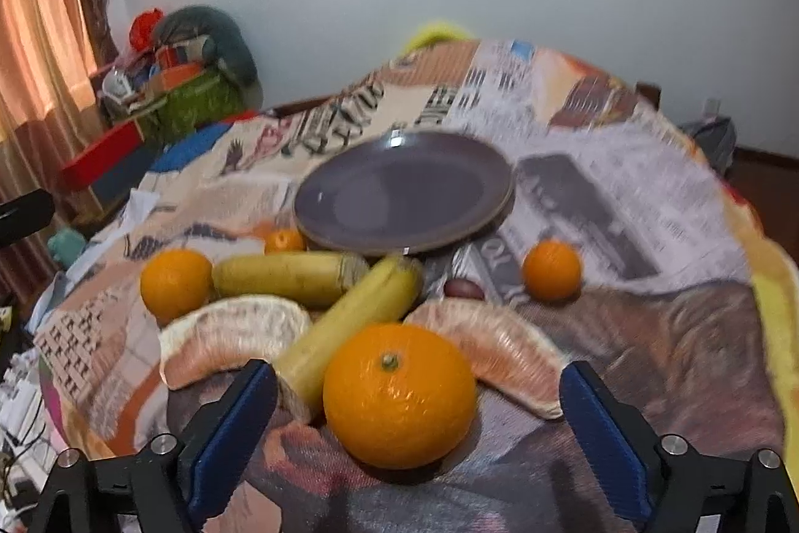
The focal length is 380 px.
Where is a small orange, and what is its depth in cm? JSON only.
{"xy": [397, 384], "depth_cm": 14.1}
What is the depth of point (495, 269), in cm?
24.9
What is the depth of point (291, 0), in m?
1.292
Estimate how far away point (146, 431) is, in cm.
17.7
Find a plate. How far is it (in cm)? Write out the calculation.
Position in the image: (404, 192)
Opposite edges: (294, 200), (513, 184)
Apparent size = sqrt((513 - 294)^2 + (200 - 184)^2) = 220 px
True size ≈ 19.4 cm
Distance from the camera = focal length * true size / apparent size = 380 * 19.4 / 220 = 33.5 cm
